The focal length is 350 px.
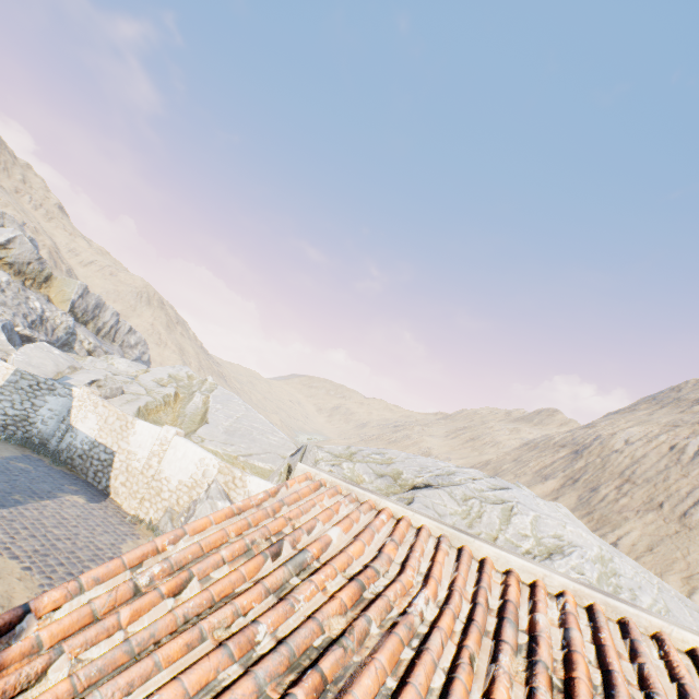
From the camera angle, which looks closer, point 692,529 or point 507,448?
point 692,529

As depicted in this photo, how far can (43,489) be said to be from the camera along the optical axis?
474 inches

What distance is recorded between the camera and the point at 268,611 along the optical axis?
1888 mm

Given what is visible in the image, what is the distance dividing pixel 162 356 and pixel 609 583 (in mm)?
77034

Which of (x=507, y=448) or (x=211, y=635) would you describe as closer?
(x=211, y=635)

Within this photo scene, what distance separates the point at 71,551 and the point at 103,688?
10.7 meters

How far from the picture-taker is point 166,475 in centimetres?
1307

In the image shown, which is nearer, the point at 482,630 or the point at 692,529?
the point at 482,630

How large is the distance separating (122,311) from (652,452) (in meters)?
92.6

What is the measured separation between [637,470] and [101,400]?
162 feet

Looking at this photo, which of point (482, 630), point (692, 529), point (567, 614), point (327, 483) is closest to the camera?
point (482, 630)

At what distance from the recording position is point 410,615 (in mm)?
2053

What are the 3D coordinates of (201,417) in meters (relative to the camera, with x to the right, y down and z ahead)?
(-8.63, 3.98, 20.38)

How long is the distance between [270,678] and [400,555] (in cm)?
139

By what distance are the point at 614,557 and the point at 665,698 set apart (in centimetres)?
1618

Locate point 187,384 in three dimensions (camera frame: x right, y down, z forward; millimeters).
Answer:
(-12566, 2750, 27078)

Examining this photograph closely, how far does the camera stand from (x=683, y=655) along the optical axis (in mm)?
2271

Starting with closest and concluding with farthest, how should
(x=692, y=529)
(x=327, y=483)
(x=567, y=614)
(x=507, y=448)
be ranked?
(x=567, y=614), (x=327, y=483), (x=692, y=529), (x=507, y=448)

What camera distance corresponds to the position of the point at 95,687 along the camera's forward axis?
1419mm

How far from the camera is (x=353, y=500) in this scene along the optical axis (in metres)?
3.41

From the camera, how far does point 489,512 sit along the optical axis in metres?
12.0

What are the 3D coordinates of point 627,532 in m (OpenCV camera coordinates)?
(23.36, 15.38, 29.38)

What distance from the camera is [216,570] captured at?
2160 mm
